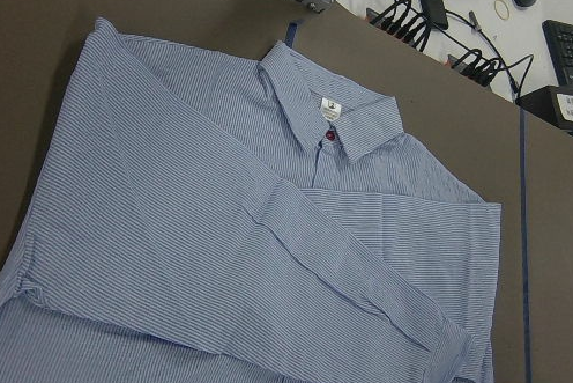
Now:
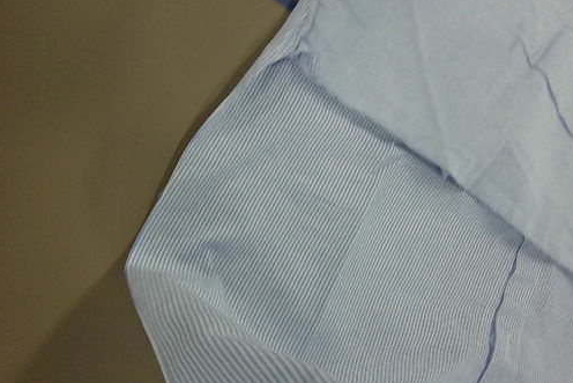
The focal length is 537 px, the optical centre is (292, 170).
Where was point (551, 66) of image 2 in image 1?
[275, 217]
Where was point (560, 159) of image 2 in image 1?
[301, 294]
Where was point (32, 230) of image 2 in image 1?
out of view
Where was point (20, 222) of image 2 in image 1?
out of view
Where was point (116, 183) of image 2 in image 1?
out of view
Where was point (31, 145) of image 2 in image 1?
out of view
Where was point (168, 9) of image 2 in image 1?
out of view
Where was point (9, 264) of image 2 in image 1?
out of view
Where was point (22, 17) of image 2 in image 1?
out of view
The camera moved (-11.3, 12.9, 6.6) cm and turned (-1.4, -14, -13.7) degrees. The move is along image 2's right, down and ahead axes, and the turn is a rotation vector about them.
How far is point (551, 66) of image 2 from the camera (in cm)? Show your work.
Match in image 1: (275, 217)
Lens distortion: small
Without the rotation = (275, 217) rotated by (1.4, 14, 13.7) degrees = (397, 215)
Parallax in x = 397 - 551 = -154 px
Pixels from centre = 397 - 292 = 105 px
Depth = (focal length × move right - pixels from centre × move ahead) / parallax = (537 × (-11.3) - 105 × 6.6) / (-154) = (-6068.1 - 693) / (-154) = -6761.1 / (-154) = 43.9 cm
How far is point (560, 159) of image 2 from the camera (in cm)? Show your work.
Match in image 1: (301, 294)
Lens distortion: small
Without the rotation = (301, 294) rotated by (1.4, 14, 13.7) degrees = (404, 298)
Parallax in x = 404 - 560 = -156 px
Pixels from centre = 404 - 292 = 112 px
Depth = (focal length × move right - pixels from centre × move ahead) / parallax = (537 × (-11.3) - 112 × 6.6) / (-156) = (-6068.1 - 739.2) / (-156) = -6807.3 / (-156) = 43.6 cm
